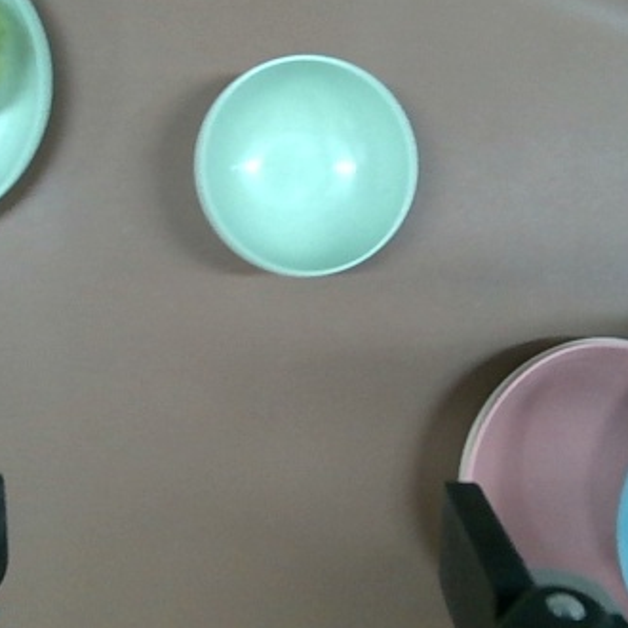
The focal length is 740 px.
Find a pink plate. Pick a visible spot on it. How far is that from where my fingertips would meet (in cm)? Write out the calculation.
Where the fingertips would meet: pixel (224, 521), depth ~ 16.4 cm
Pink plate: pixel (558, 434), depth ~ 51.2 cm
Forward = object depth - fingertip depth = 51.2 - 16.4 = 34.8 cm
Right of the fingertips ~ 21.1 cm
Down from the fingertips ~ 7.2 cm
Straight-line distance = sqrt(forward**2 + right**2 + down**2) = sqrt(34.8**2 + 21.1**2 + 7.2**2) = 41.3 cm
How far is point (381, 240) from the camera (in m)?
0.46
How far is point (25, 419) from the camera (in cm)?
48.4
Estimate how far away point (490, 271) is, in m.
0.52
